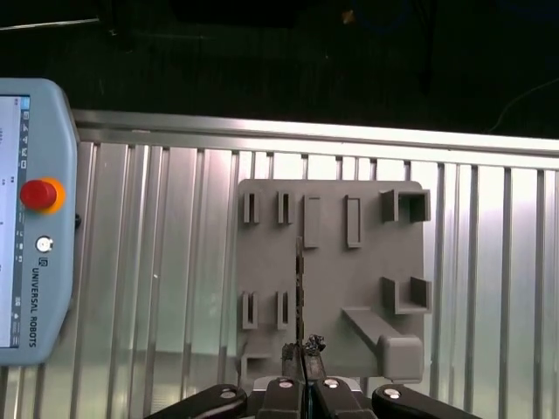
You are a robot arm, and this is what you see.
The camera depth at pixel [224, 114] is 118.2 centimeters.
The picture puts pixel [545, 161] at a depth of 40.2 centimeters.
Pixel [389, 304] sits 36.2 centimeters from the camera.
